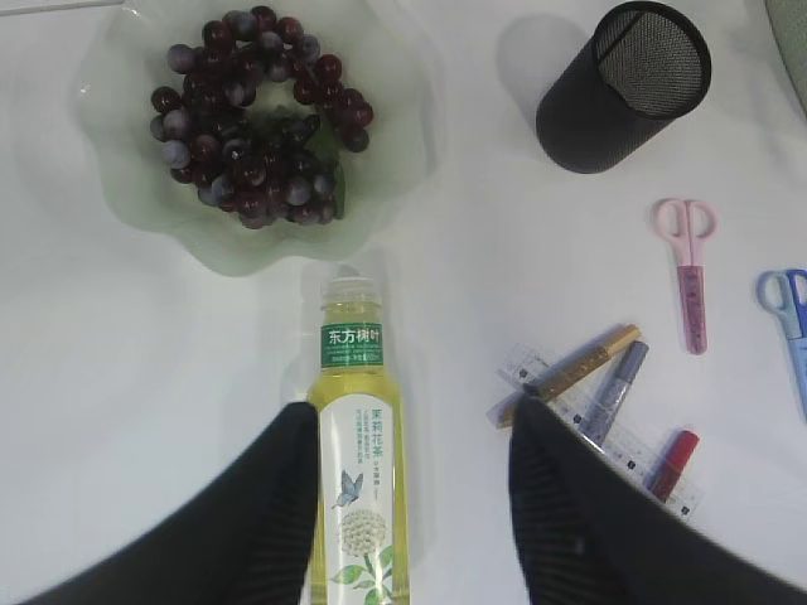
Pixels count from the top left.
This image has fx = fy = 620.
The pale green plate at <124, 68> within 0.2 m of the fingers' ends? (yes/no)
no
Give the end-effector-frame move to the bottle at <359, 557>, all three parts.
0.029 m to the left, 0.204 m down and 0.176 m forward
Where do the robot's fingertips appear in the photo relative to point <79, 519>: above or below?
above
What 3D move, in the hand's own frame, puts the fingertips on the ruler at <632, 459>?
0.160 m to the right, 0.207 m down and 0.272 m forward
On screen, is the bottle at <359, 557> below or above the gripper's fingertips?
below
